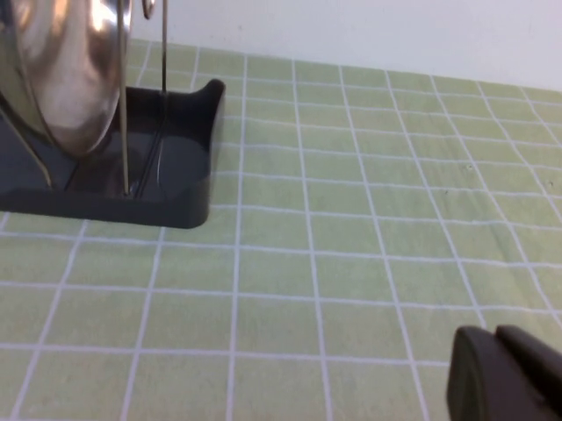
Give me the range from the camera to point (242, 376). 10.6 inches
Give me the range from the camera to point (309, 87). 20.2 inches
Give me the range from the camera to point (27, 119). 10.8 inches
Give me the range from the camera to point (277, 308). 12.0 inches
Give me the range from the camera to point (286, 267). 13.0 inches
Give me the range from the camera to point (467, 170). 17.2 inches
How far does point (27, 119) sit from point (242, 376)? 6.7 inches
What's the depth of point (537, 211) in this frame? 16.1 inches
